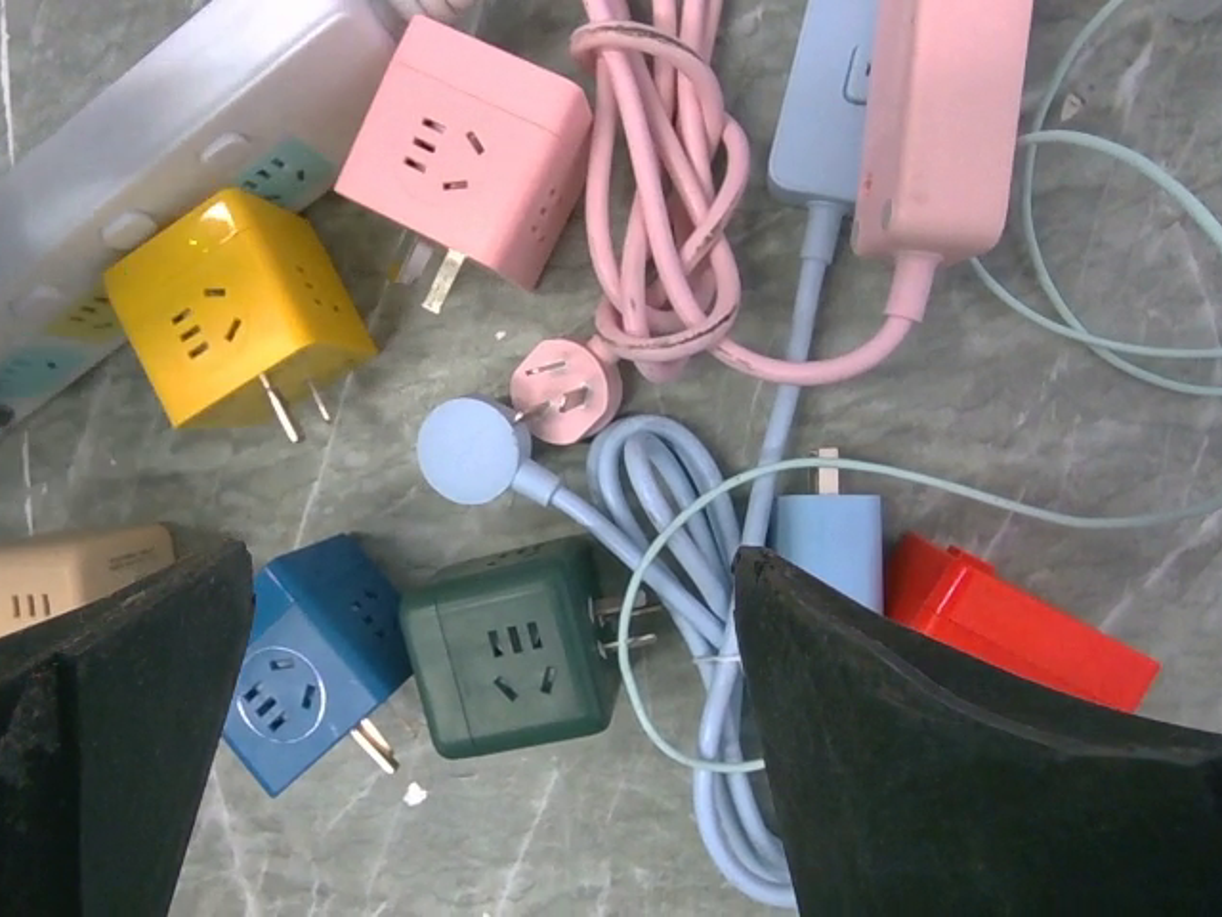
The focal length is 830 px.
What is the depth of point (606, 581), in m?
0.297
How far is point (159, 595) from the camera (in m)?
0.112
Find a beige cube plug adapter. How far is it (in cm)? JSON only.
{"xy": [20, 583], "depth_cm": 29.0}
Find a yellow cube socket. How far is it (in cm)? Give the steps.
Pixel: (233, 306)
Opposite edges: (147, 374), (336, 274)
Apparent span = √((336 - 147)² + (374 - 274)²) = 214 px
Physical span ≈ 7.4 cm
Depth = focal length × physical span / apparent span = 830 × 7.4 / 214 = 28.7 cm
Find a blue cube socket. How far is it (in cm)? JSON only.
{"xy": [329, 663], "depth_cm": 26.3}
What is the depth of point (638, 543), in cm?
27.6
